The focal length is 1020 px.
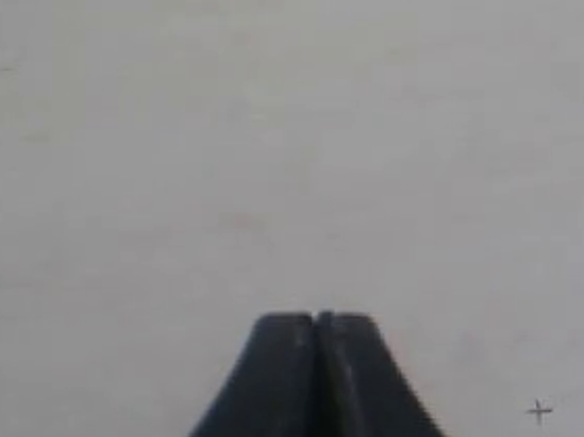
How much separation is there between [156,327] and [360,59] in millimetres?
170

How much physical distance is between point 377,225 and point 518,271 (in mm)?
60

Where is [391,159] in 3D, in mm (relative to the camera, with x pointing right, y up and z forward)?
(43, 26, 443)

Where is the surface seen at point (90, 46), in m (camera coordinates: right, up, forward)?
(-0.090, 0.077, 0.456)

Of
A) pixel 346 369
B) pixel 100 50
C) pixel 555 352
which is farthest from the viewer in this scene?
pixel 100 50

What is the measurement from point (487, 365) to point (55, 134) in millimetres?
196

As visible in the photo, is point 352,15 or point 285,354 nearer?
point 285,354

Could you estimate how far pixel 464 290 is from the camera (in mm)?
410

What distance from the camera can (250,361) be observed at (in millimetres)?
104

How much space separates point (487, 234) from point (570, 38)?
137mm

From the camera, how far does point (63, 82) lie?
1.447 ft

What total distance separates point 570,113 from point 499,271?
103 millimetres

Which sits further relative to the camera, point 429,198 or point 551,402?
point 429,198

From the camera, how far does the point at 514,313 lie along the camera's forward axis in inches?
16.03

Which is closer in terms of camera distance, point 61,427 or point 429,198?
point 61,427

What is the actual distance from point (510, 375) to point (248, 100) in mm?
161

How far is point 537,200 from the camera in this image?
17.42 inches

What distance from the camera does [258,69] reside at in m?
0.463

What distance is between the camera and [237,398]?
0.316ft

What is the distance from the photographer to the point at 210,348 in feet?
1.243

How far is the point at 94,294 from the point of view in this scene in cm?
38.4

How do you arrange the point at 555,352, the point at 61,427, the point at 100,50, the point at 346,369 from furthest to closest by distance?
the point at 100,50
the point at 555,352
the point at 61,427
the point at 346,369

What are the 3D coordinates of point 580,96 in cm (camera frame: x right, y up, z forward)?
(13.8, 5.8, 48.4)
